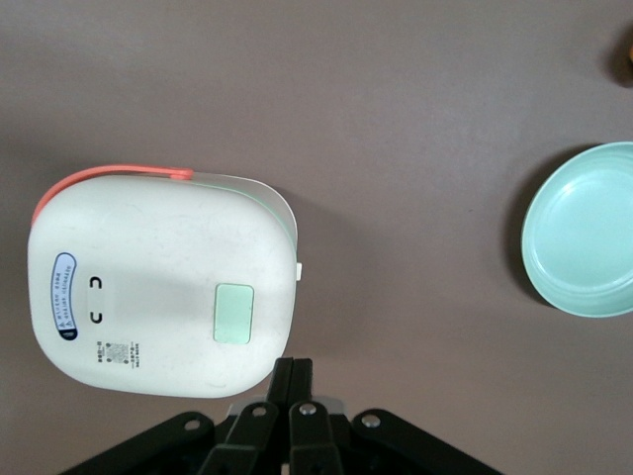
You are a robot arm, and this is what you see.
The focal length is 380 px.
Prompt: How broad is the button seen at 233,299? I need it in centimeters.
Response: 2.5 cm

